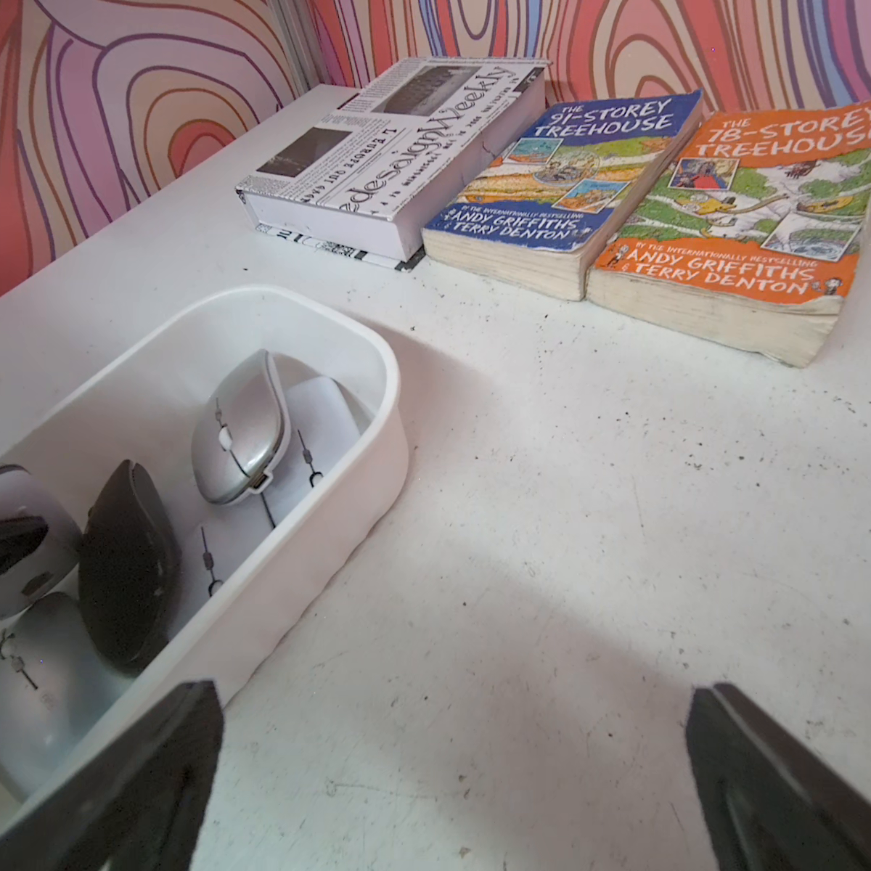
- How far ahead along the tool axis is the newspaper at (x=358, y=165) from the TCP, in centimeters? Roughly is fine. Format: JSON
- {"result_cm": 39}
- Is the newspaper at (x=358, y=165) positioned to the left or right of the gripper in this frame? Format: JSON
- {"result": "left"}
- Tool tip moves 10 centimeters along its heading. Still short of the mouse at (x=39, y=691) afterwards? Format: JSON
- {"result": false}
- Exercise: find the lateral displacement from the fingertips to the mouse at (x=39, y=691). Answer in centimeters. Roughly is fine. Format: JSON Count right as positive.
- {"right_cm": -19}
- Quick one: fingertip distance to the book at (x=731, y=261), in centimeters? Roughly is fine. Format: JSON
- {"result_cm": 27}
